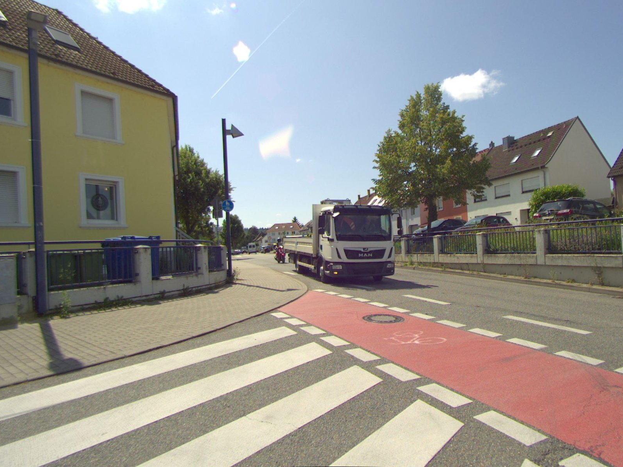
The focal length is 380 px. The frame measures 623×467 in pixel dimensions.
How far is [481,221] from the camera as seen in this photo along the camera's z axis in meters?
16.0

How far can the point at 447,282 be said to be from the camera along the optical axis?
464 inches

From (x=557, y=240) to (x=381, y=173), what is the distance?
10237 mm

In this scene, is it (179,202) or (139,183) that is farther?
(179,202)

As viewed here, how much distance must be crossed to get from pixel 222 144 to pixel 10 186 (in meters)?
6.48

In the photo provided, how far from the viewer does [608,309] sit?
24.5 feet

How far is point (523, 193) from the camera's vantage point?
37336 millimetres

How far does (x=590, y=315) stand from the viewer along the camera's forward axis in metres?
7.00

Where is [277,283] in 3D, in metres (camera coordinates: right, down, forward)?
(-1.05, 1.52, 12.30)

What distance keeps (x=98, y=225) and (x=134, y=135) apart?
3.68 metres

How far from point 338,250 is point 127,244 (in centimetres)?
596

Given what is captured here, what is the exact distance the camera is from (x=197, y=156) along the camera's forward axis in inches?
1856

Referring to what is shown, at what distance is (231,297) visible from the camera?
372 inches

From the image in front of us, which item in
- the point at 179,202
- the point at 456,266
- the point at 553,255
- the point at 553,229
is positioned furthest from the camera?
the point at 179,202

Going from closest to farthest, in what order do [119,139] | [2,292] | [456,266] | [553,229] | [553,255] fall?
[2,292], [553,255], [553,229], [119,139], [456,266]

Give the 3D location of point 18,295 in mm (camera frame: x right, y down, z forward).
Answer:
(-5499, 1125, 7604)

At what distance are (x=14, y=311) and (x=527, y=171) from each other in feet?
133

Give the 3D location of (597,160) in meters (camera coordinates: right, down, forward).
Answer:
(29.47, -7.23, 37.70)

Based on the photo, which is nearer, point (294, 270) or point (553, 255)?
point (553, 255)

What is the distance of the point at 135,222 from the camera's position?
1527 centimetres

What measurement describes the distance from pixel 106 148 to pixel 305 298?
10.3 m

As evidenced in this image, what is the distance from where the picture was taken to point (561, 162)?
117 ft

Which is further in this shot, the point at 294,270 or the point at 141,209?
the point at 294,270
